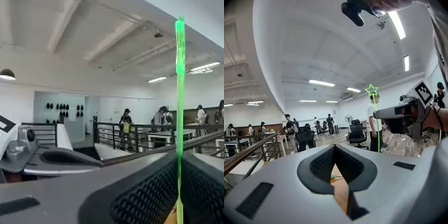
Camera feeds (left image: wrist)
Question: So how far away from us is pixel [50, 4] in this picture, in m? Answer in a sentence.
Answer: Looking through the camera, pixel [50, 4] is about 3.443 m away.

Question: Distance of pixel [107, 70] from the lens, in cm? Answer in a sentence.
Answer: Pixel [107, 70] lies at roughly 718.8 cm from the camera.

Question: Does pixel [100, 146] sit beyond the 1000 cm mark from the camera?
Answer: no

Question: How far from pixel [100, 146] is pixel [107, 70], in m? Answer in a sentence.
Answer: Pixel [107, 70] and pixel [100, 146] sit about 3.236 m from each other.

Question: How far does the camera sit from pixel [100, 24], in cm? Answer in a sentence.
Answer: In camera coordinates, pixel [100, 24] has a depth of 404.4 cm.

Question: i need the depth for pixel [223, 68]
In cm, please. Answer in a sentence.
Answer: From the viewpoint of this photo, pixel [223, 68] is 468.8 cm away.

